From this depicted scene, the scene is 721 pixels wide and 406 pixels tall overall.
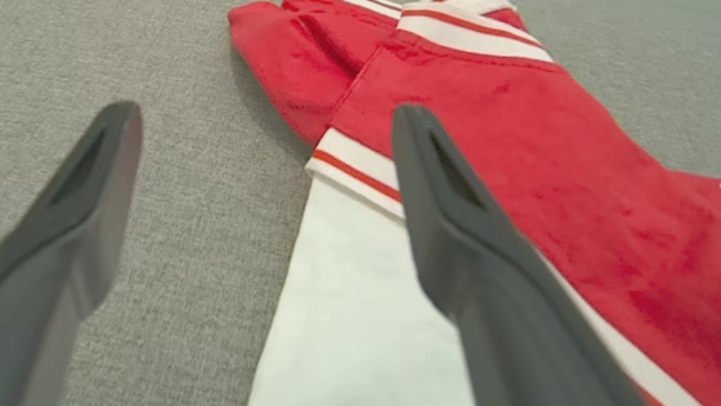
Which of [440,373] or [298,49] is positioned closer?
[440,373]

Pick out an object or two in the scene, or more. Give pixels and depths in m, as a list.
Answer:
- garment (555, 163): 0.236 m

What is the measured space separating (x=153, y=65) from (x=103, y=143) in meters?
0.20

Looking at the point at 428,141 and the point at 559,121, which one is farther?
the point at 559,121

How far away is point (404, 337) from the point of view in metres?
0.21

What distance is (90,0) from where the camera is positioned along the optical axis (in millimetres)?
302

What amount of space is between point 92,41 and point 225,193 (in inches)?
4.51

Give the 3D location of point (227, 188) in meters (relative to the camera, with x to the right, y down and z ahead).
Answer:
(-0.050, -0.005, 0.235)

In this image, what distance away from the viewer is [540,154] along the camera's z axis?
9.35 inches

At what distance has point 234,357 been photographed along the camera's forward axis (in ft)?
0.64

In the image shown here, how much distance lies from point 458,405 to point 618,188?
94 mm

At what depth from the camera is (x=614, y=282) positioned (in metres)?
0.23

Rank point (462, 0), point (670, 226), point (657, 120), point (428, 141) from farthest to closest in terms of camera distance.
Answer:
point (657, 120) > point (462, 0) > point (670, 226) > point (428, 141)

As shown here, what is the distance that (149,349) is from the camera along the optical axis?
190mm

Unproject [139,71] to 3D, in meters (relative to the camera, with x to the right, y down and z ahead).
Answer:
(-0.099, -0.058, 0.269)

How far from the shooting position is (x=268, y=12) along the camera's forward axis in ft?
0.90

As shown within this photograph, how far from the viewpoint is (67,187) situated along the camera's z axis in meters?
0.08

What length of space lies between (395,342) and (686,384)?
0.273 feet
